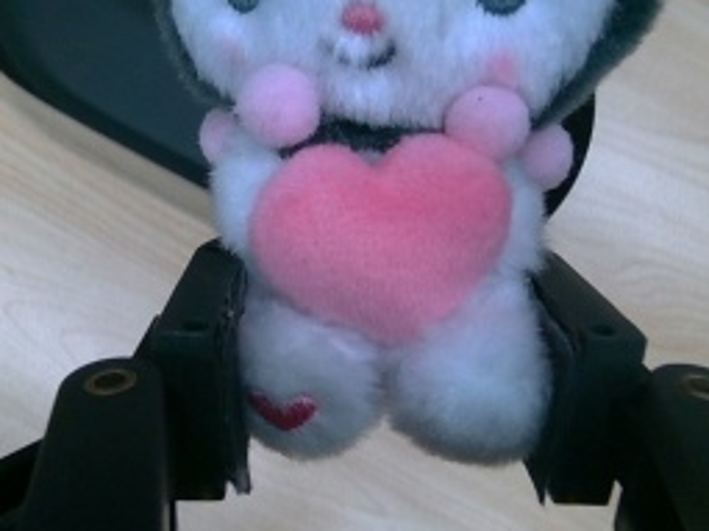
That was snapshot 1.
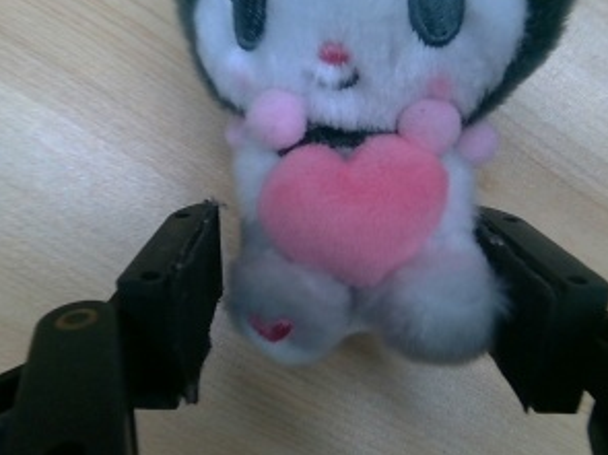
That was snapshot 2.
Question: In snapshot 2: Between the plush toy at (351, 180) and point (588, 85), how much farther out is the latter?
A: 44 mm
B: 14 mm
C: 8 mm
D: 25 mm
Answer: A

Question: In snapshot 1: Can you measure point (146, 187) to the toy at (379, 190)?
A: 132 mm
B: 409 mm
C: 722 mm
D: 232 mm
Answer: D

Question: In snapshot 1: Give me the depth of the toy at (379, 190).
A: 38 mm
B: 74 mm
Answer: B

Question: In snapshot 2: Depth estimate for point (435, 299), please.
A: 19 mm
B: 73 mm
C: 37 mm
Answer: B

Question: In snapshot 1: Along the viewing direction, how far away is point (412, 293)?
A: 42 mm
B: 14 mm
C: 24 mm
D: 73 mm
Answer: D

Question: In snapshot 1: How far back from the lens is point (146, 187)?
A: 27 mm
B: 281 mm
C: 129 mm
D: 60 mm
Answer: B

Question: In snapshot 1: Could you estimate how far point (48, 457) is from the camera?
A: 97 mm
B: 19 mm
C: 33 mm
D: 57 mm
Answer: D

